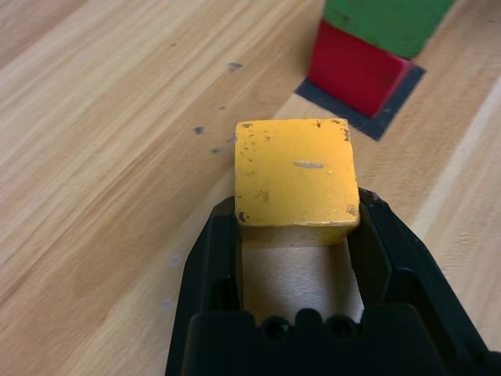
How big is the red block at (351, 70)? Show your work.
Actual span ≈ 4.1 cm
Endpoints: (313, 53), (394, 91)
Apparent span = √((394 - 313)² + (91 - 53)²) = 89 px
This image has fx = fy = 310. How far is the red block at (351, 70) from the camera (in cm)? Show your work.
Depth = focal length · actual span / apparent span = 310 · 4.1 / 89 = 14.3 cm
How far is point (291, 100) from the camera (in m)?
0.16
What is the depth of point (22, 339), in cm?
12.1
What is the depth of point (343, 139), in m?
0.10
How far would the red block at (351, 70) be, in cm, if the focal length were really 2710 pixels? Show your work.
Depth = focal length · actual span / apparent span = 2710 · 4.1 / 89 = 124.8 cm
